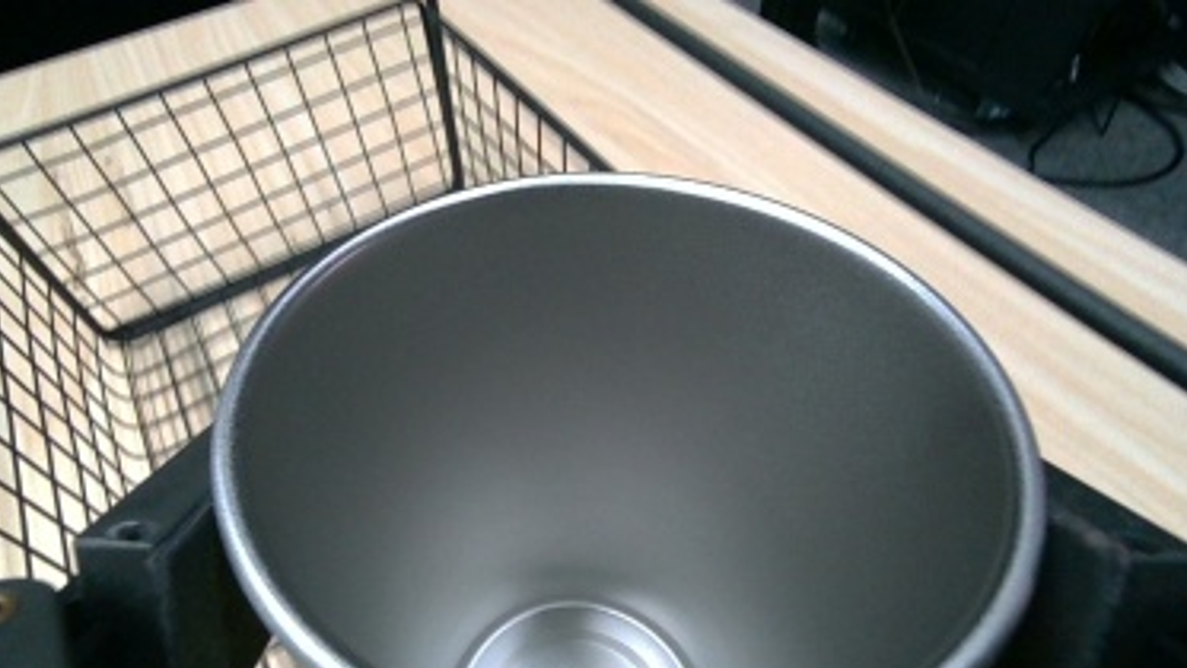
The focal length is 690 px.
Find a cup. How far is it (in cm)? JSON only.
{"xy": [628, 478], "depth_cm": 11.2}
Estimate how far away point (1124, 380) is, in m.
0.20
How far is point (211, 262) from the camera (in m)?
0.27
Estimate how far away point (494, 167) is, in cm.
28.4
